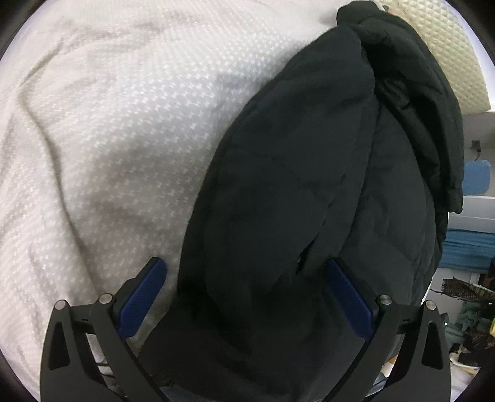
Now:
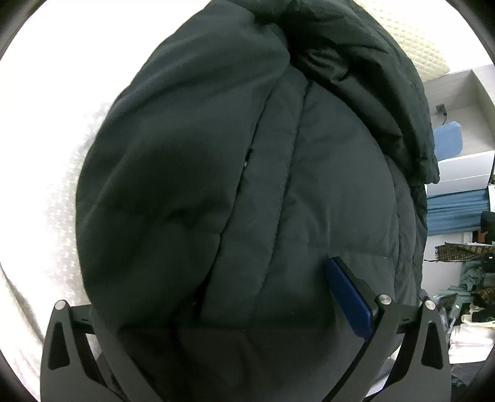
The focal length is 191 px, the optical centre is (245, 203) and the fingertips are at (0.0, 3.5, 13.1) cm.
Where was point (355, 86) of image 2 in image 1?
[413, 116]
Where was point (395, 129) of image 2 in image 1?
[435, 158]
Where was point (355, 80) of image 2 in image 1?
[414, 111]
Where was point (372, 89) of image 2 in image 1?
[424, 122]
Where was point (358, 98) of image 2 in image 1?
[413, 127]
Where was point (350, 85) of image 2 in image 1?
[409, 115]
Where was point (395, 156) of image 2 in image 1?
[429, 181]
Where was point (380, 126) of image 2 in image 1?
[424, 153]
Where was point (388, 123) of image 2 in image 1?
[431, 152]
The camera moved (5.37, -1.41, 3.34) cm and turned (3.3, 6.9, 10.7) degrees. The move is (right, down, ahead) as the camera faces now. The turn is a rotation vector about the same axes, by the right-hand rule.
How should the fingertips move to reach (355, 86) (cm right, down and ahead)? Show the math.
Match in image 1: (413, 116)
Lens distortion: too large to triangulate
Depth ≈ 14.4 cm
Right of the camera ≈ 11.3 cm
Down from the camera ≈ -12.1 cm
From the fingertips = (right, down, depth) - fingertips = (11.3, -12.1, 14.4) - (0.0, 3.5, 13.1) = (11.3, -15.6, 1.3) cm
Between the fingers? no
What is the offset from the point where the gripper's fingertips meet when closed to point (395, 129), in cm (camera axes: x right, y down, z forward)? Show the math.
Match in image 1: (435, 158)
Lens distortion: too large to triangulate
Depth ≈ 16.8 cm
Right of the camera ≈ 18.7 cm
Down from the camera ≈ -9.2 cm
From the fingertips = (right, down, depth) - fingertips = (18.7, -9.2, 16.8) - (0.0, 3.5, 13.1) = (18.7, -12.7, 3.7) cm
Between the fingers? no
